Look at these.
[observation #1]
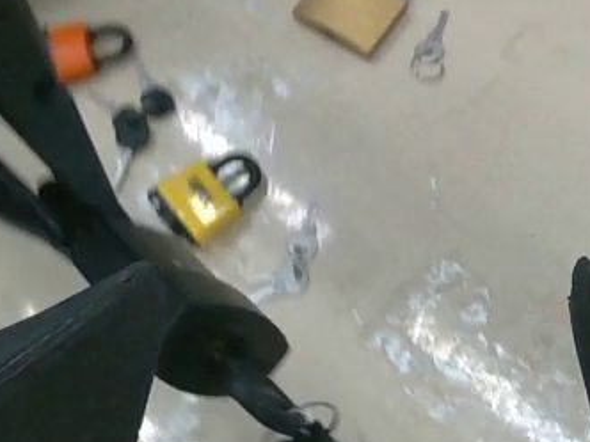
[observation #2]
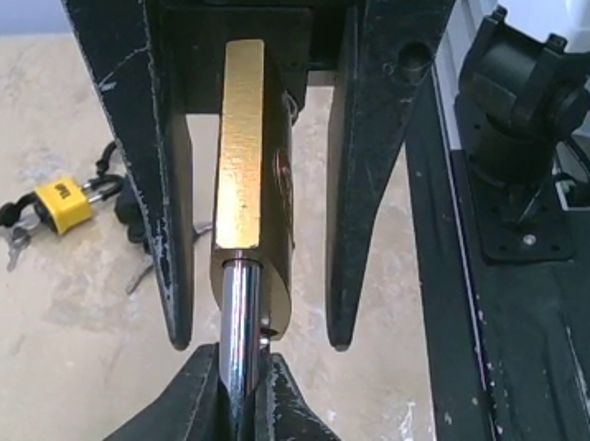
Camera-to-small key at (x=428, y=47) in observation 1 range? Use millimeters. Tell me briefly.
Depth: 479 mm.
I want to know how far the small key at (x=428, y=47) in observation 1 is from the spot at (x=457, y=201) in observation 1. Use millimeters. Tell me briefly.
Somewhere around 116 mm.
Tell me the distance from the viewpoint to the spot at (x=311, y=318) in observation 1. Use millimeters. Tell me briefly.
Estimated at 438 mm.
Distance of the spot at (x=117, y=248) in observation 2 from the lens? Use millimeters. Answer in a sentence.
It's 542 mm away.
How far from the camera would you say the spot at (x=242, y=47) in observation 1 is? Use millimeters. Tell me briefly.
Roughly 506 mm.
